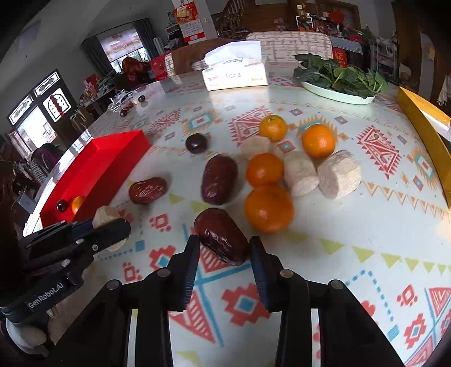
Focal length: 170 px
If columns are counted from the image's right edge, is the dark round fruit seen at (196, 143)'s column number minus the tangerine seen at (268, 207)'s positive or negative?
Positive.
With left and right reversed by mistake, which of the tangerine seen at (268, 207) or the dark round fruit seen at (196, 143) would be picked as 'the one on the left'?
The tangerine.
Claim one: the white tissue box seen at (235, 73) is bigger than the dark round fruit seen at (196, 143). Claim two: the dark round fruit seen at (196, 143) is bigger than the white tissue box seen at (235, 73). Which claim is true, claim one or claim two?
Claim one.
The red box seen at (115, 166) never gets reached by a sideways scan starting at the image centre if the scan goes which way, right or left?
Right.
To centre the red box seen at (115, 166) in a zoomed-in view, which direction should the image itself be dragged, left or right?
Right.
From a fixed spot the same distance from both, which of the white tissue box seen at (235, 73) or the dark round fruit seen at (196, 143) would need less zoom to fill the frame?
The white tissue box.
